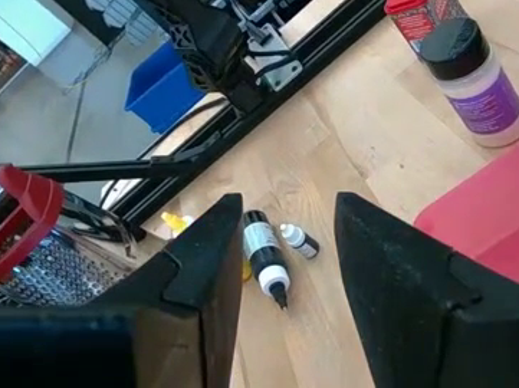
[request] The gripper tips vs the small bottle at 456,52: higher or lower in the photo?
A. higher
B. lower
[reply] B
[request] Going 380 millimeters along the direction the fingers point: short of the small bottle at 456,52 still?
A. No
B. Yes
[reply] A
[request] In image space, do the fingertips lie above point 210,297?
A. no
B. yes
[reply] B
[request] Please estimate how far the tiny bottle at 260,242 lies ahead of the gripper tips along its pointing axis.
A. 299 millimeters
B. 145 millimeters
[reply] A
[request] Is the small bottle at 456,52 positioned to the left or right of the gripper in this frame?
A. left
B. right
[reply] B
